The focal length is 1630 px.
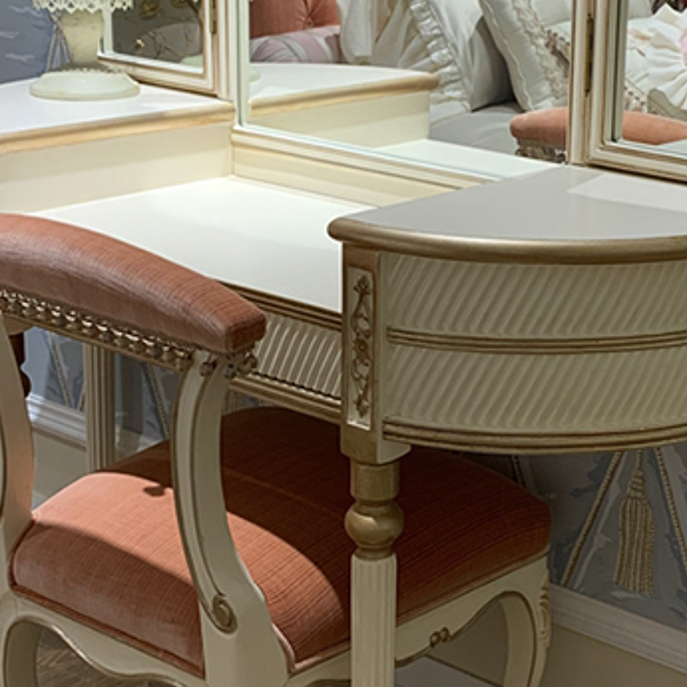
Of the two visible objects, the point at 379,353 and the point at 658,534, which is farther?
the point at 658,534

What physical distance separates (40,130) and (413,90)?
1.63 ft

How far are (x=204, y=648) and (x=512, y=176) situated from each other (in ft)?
2.29

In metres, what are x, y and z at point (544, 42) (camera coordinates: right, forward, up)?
(0.25, 1.98, 0.37)

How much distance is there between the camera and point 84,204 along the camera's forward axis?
2.29 meters

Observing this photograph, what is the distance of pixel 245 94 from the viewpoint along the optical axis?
7.77 ft

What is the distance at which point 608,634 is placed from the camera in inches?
83.9

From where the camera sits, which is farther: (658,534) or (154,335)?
(658,534)

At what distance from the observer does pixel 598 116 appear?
195 centimetres

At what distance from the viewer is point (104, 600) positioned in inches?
73.2

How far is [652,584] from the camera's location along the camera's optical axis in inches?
81.9

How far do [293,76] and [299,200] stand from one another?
0.17 meters

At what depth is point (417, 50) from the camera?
6.92 ft

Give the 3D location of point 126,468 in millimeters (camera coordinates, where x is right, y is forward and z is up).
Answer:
(-263, 2042, -152)

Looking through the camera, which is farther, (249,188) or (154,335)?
(249,188)

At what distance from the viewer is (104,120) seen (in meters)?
2.26

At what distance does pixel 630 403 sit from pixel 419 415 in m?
0.22

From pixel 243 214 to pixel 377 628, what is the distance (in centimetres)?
67

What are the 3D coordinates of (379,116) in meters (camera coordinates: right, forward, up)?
(0.05, 2.18, 0.30)

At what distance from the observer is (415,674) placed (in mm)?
2368

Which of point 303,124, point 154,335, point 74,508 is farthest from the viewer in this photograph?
point 303,124

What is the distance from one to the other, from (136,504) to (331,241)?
0.41 metres

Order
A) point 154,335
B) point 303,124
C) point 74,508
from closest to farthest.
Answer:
point 154,335 → point 74,508 → point 303,124
